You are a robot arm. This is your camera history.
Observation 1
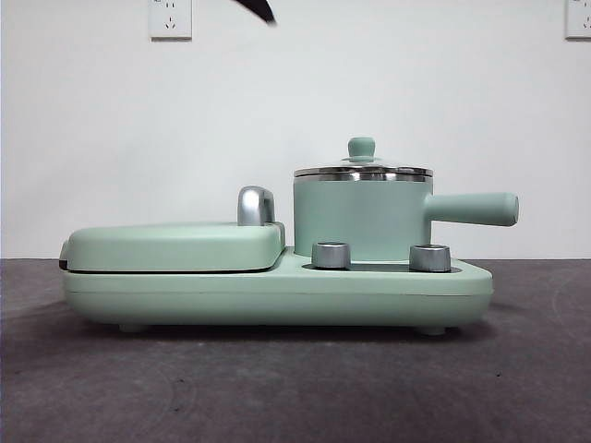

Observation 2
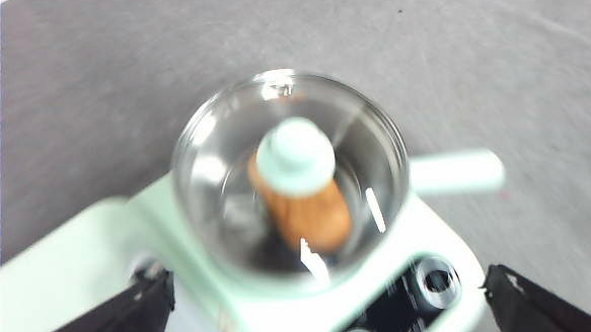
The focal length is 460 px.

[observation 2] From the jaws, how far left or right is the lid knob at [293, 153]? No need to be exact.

Estimate: 1 inch to the left.

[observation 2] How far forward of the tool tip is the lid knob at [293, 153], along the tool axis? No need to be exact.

Approximately 6 inches.

